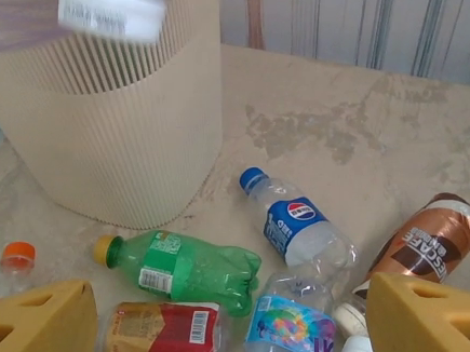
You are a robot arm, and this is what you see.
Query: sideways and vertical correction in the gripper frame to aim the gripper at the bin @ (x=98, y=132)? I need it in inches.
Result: The alignment correction needed for the bin @ (x=98, y=132) in the gripper frame is 4.3 in left and 3.2 in down.
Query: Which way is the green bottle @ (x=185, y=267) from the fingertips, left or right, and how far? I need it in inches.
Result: It's 1.4 in left.
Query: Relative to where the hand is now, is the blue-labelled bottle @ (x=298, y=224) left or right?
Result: Confirmed: right.
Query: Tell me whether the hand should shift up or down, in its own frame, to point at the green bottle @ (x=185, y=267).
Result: For pointing at the green bottle @ (x=185, y=267), the required vertical shift in the gripper frame is down.
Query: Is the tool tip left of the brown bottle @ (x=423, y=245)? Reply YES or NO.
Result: YES
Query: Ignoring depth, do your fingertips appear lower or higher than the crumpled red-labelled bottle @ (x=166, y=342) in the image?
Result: The fingertips are higher in the image.
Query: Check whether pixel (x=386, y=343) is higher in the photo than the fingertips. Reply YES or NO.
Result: NO.
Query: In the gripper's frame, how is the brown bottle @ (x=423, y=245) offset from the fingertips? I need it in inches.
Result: In the end effector's own frame, reaching the brown bottle @ (x=423, y=245) takes a move of 6.8 in right, 6.8 in down and 8.7 in forward.
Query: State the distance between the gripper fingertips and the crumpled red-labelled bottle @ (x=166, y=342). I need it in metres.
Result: 0.263 m.
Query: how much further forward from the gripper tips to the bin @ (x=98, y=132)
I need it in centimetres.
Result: Looks like 25.8 cm.
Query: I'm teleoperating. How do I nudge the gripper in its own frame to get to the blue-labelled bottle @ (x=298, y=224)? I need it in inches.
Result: Go 2.7 in right, 6.8 in down and 9.9 in forward.
